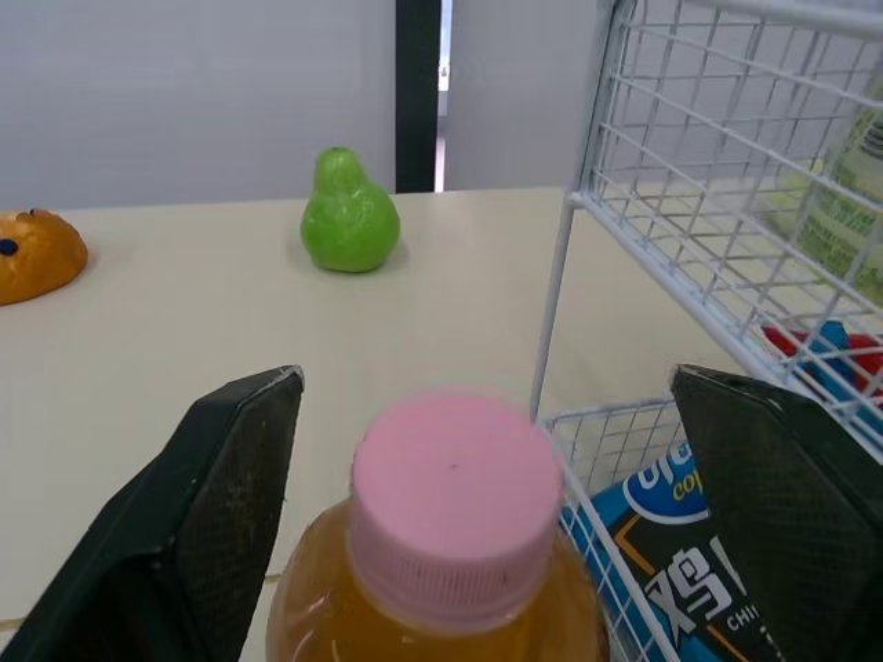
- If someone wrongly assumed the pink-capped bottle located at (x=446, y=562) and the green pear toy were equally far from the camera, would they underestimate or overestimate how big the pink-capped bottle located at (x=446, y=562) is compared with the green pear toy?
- Overestimate.
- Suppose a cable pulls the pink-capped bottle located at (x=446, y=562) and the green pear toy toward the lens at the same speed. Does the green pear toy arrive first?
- No.
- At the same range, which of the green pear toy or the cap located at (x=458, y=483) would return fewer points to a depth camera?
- The cap.
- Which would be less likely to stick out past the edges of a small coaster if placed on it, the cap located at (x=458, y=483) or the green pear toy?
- The cap.
